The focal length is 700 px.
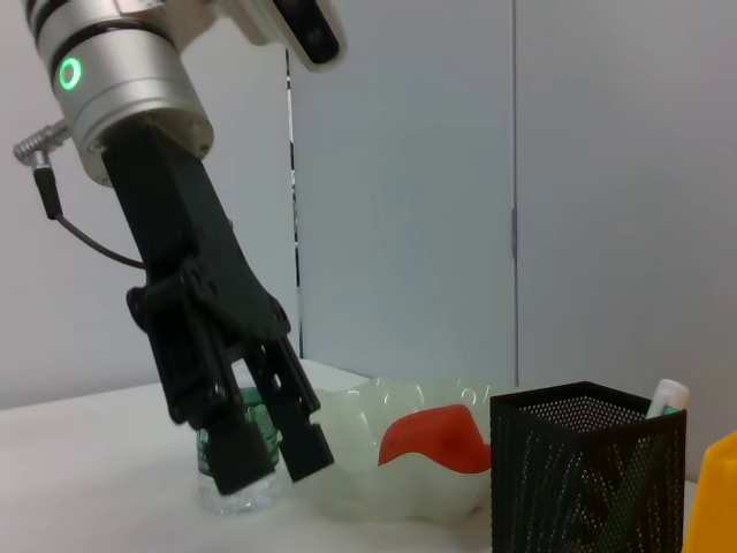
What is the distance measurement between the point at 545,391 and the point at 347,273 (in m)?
0.521

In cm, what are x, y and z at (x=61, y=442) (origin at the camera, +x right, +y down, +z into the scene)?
(-30.0, 15.7, 67.1)

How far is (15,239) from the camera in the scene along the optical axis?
0.806 metres

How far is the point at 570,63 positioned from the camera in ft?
1.967

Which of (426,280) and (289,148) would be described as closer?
(426,280)

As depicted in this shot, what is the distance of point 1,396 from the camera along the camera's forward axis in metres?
0.815

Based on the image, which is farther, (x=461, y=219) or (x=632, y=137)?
(x=461, y=219)

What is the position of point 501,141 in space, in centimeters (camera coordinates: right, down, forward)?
(12.0, -13.1, 67.0)

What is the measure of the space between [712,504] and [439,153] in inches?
20.51

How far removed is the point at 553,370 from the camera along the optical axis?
0.650 meters

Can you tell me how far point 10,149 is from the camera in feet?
2.592

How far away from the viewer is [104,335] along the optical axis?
86.9 cm

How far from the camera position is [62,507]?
1.723 ft

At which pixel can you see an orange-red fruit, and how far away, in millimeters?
(433, 441), 492 millimeters

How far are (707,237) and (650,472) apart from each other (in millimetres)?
241

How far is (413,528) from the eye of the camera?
1.558 ft

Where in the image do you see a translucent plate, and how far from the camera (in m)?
(380, 479), 0.449 m

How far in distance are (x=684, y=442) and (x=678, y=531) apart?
49 millimetres

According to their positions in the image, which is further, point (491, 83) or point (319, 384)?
point (319, 384)

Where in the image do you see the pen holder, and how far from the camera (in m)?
[582, 472], 0.330 m
